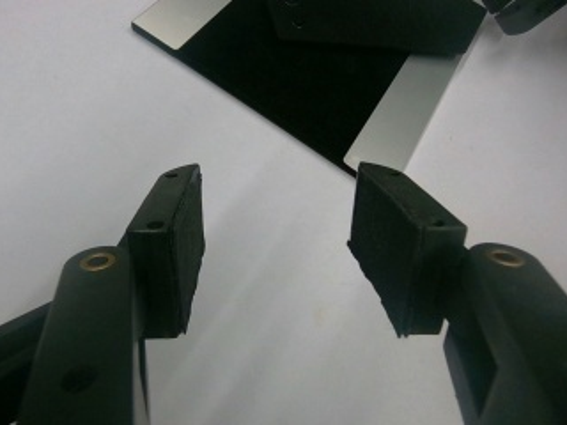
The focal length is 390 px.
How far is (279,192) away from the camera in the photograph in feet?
0.601

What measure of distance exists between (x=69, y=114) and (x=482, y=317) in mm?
178

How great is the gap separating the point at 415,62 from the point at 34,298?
23.8 cm

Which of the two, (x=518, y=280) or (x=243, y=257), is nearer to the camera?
(x=518, y=280)

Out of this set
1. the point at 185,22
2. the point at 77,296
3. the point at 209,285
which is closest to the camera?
the point at 77,296

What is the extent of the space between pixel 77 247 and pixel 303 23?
0.568ft

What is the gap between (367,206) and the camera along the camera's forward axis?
0.343ft

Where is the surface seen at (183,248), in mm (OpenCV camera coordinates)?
(-23, 8, 86)

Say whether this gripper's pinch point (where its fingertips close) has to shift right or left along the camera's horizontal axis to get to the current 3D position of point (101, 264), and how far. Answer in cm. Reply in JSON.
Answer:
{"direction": "left", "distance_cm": 3.3}

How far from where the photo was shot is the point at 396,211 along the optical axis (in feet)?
0.292

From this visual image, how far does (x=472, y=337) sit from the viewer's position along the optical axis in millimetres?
73

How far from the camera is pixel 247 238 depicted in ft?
0.557

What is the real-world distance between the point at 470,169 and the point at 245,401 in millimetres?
171

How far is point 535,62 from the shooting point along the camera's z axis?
0.280m

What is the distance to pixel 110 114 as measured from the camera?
17.5 cm

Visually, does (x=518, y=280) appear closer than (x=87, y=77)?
Yes

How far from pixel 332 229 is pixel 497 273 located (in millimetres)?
112

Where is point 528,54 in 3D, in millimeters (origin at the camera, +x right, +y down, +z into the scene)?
(172, -111, 282)

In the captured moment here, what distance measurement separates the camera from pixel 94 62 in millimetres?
183

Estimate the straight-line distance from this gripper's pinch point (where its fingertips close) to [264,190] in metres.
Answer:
0.074

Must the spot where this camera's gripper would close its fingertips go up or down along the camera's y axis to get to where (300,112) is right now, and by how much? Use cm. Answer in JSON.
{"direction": "up", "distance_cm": 4.8}

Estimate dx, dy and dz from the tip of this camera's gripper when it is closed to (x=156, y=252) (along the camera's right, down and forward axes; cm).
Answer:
(-2.3, 1.3, -3.1)

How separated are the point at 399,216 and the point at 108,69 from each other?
164 mm

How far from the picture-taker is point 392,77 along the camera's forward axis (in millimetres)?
231

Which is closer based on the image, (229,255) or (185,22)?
(229,255)

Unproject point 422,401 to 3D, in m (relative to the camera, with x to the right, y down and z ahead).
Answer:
(0.057, 0.079, 0.164)

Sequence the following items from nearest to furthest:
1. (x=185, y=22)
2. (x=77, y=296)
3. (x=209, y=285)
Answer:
(x=77, y=296)
(x=209, y=285)
(x=185, y=22)
